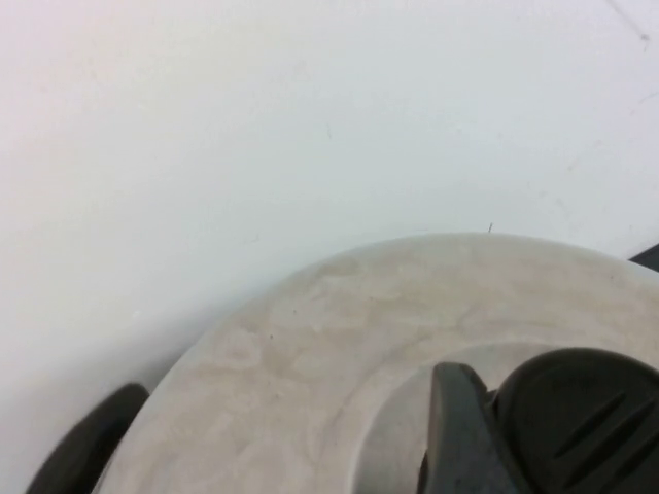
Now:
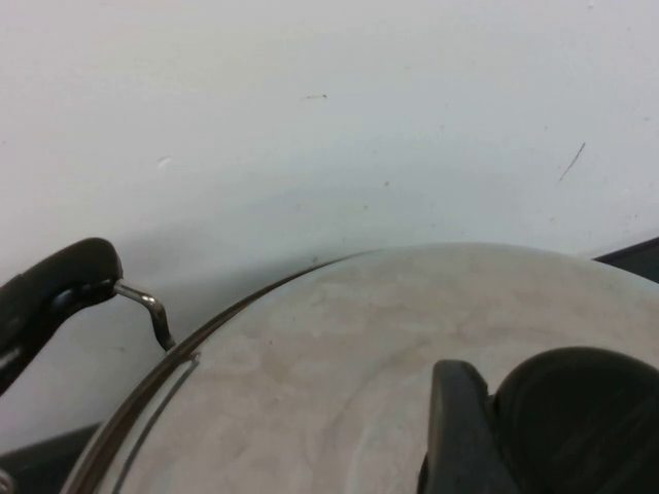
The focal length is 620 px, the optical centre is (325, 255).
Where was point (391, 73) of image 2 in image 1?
[314, 226]
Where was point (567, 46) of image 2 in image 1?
[453, 175]
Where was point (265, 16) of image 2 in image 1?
[205, 212]
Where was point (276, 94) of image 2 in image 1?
[225, 260]
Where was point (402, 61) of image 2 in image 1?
[320, 216]
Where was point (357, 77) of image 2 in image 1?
[287, 234]
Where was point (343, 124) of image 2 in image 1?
[284, 268]
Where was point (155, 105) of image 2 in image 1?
[133, 289]
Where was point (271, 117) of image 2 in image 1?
[225, 277]
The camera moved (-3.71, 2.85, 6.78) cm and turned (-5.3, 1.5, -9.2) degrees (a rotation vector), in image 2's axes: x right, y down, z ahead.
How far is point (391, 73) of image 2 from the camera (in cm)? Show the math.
In image 1: (314, 226)
Lens distortion: small
Corrected for the turn = (314, 226) rotated by (5.3, -1.5, 9.2) degrees = (307, 166)
Disparity in y = 166 - 73 = 93 px
Pixels from centre = 166 - 255 = -89 px
Depth = (focal length × move down - pixels from centre × move ahead) / disparity = (620 × 2.85 - (-89) × 6.78) / 93 = (1767 - (-603.42)) / 93 = 2370.42 / 93 = 25.5 cm
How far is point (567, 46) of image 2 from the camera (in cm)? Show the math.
In image 1: (453, 175)
Lens distortion: small
Corrected for the turn = (453, 175) rotated by (5.3, -1.5, 9.2) degrees = (454, 137)
Disparity in x = 454 - 567 = -113 px
Pixels from centre = 454 - 325 = 129 px
Depth = (focal length × move right - pixels from centre × move ahead) / disparity = (620 × (-3.71) - 129 × 6.78) / (-113) = (-2300.2 - 874.62) / (-113) = -3174.82 / (-113) = 28.1 cm
